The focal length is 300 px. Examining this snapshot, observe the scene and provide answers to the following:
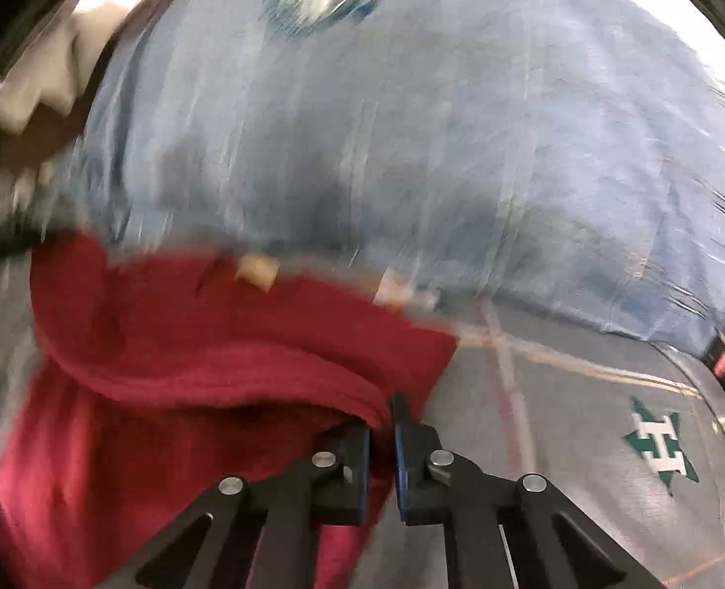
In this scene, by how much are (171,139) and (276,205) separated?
8.26 inches

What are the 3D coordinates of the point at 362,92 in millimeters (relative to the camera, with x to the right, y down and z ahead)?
(-3, -185, 232)

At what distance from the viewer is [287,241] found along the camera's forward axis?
0.324m

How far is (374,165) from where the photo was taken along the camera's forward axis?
25.3cm

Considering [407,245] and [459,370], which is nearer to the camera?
[459,370]

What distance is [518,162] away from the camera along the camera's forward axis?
0.222m

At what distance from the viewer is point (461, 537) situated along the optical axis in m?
0.043

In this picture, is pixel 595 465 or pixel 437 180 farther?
pixel 437 180

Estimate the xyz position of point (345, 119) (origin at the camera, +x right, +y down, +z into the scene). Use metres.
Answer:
(-0.017, -0.161, 0.244)

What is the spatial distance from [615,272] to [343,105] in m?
0.312

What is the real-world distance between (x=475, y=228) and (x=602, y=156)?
6.11 inches

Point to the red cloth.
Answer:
[200,338]

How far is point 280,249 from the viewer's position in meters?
0.327

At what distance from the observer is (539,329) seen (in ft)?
0.757

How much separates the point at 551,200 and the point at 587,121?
9.5 centimetres

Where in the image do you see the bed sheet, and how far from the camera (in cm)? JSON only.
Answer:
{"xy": [593, 427], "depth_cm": 13.8}

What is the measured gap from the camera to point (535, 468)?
122 millimetres

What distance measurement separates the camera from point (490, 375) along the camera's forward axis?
0.592ft

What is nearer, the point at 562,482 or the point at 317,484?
the point at 317,484
